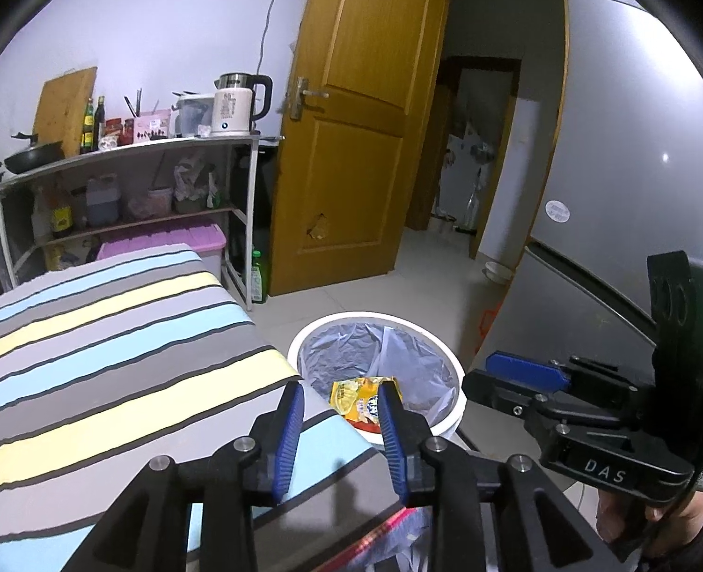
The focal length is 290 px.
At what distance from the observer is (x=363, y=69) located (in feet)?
3.315

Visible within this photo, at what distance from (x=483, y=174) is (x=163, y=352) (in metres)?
4.010

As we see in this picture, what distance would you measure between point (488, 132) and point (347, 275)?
292.2cm

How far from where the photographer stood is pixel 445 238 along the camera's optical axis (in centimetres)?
293.4

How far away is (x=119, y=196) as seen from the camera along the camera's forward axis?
2.839ft

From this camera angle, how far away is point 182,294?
34.6 centimetres

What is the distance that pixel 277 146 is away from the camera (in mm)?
1101

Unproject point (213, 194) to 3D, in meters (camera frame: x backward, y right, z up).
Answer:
(-1.121, -0.599, 0.415)

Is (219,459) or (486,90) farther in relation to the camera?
(486,90)

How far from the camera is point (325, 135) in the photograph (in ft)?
3.578

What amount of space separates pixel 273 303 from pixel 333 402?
0.909m

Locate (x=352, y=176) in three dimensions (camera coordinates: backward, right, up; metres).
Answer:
(-1.280, 0.006, 0.511)

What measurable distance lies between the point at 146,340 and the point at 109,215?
3.420ft

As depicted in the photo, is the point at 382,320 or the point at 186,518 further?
the point at 382,320

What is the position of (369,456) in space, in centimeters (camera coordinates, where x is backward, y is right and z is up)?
(-20.0, 1.5, -13.5)

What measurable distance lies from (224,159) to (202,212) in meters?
0.297

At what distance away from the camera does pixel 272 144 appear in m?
1.251

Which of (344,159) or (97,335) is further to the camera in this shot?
(344,159)

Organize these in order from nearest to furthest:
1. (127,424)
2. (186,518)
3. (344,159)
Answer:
1. (186,518)
2. (127,424)
3. (344,159)

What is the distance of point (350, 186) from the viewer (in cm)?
130.5

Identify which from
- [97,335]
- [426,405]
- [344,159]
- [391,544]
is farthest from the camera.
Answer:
[344,159]

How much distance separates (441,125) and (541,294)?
104.64 inches

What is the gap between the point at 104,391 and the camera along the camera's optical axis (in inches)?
7.23
